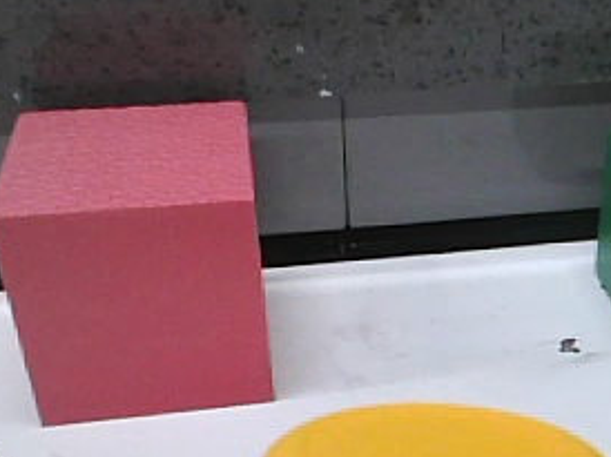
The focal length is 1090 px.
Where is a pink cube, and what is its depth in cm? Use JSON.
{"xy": [123, 208], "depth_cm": 24.8}
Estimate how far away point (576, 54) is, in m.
0.32
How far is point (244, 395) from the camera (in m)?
0.28
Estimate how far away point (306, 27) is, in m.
0.30
